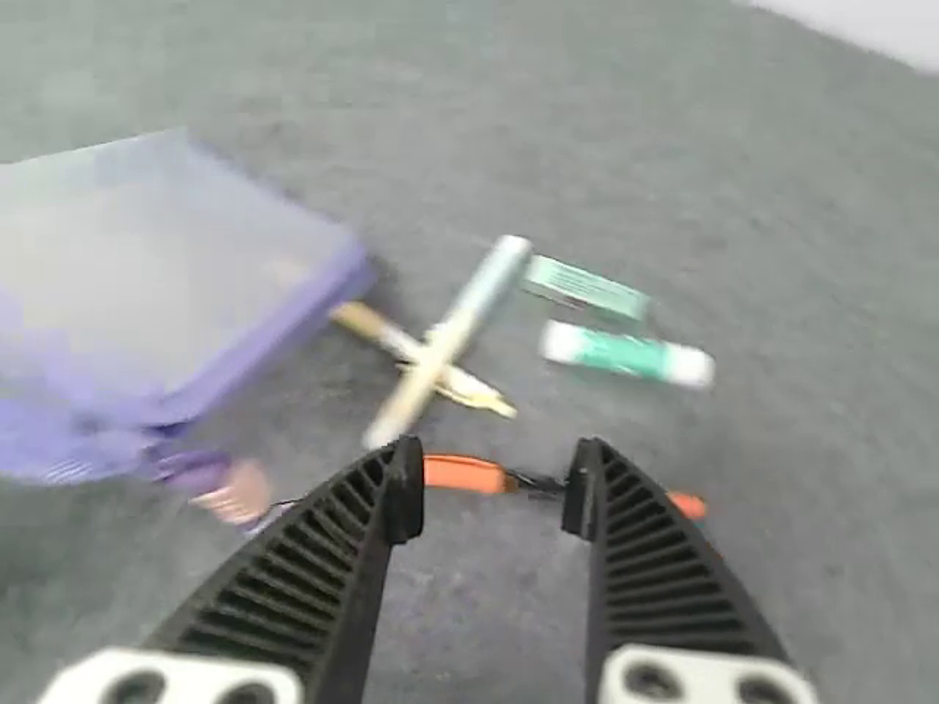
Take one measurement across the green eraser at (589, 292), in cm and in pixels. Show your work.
Actual size ≈ 6.7 cm
Opposite edges: (529, 271), (645, 312)
Size in the image = √((645 - 529)² + (312 - 271)²) = 123 px
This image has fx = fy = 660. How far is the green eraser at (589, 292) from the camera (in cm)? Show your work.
Distance = focal length × actual size / size in the image = 660 × 6.7 / 123 = 36.0 cm
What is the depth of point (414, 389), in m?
0.32
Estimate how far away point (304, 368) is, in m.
0.32
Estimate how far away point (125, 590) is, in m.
0.28
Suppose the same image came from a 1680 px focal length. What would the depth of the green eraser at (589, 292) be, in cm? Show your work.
Distance = focal length × actual size / size in the image = 1680 × 6.7 / 123 = 91.5 cm
